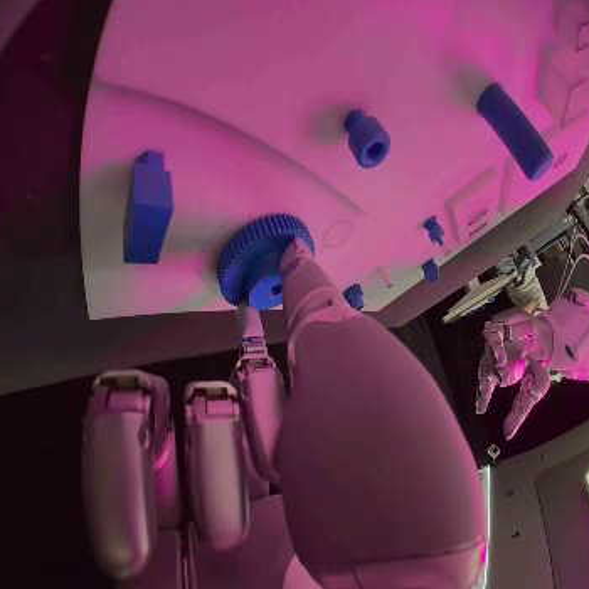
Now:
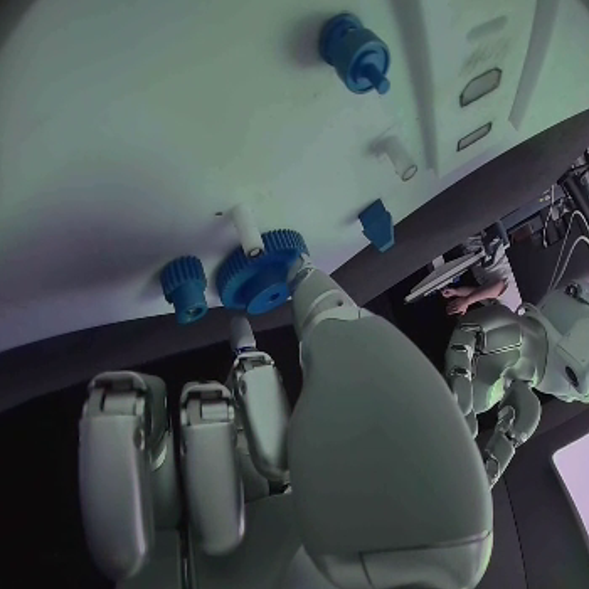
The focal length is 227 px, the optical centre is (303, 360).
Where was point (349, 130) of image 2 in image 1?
[424, 239]
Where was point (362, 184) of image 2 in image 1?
[425, 253]
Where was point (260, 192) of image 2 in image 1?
[390, 261]
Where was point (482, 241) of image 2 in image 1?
[514, 262]
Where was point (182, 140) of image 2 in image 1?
[381, 247]
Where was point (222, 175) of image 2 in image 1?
[383, 256]
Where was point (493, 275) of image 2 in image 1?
[526, 294]
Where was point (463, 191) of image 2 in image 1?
[479, 242]
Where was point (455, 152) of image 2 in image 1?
[468, 235]
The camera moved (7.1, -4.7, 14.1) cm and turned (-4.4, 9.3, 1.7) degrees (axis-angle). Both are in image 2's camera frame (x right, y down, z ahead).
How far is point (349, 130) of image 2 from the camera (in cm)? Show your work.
Match in image 1: (424, 239)
Lens distortion: too large to triangulate
Estimated depth ~ 7.1 cm
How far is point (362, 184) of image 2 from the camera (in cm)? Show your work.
Match in image 1: (425, 253)
Lens distortion: too large to triangulate
Estimated depth ~ 10.8 cm
